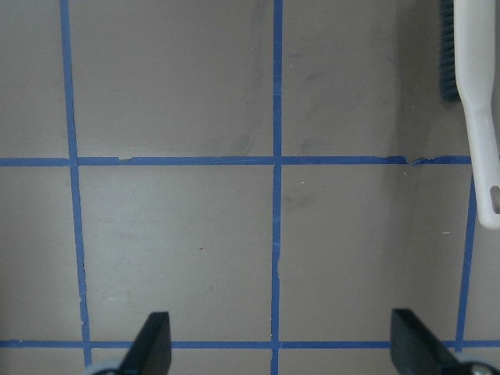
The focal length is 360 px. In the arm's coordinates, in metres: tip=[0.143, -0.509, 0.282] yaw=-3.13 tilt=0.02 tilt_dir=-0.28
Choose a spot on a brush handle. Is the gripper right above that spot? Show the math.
Brush handle: pixel (473, 15)
Spot straight below the gripper: (265, 214)
Error right in the picture ≈ 0.205 m
Error up in the picture ≈ 0.206 m
Picture right, in the arm's axes = (cos(yaw), sin(yaw)) = (cos(-3.13), sin(-3.13)) = (-1.000, -0.012)
Picture up, in the arm's axes = (-sin(yaw), cos(yaw)) = (0.012, -1.000)
Move = error right · picture right + error up · picture up = 0.205 · (-1.000, -0.012) + 0.206 · (0.012, -1.000) = (-0.203, -0.208) m
Goal = tip + move = (0.143, -0.509) + (-0.203, -0.208) = (-0.060, -0.717) m
Length of the move = √((-0.203)² + (-0.208)²) = 0.291 m
Lined up (within 0.02 m)? 0.291 ≥ 0.02, so no
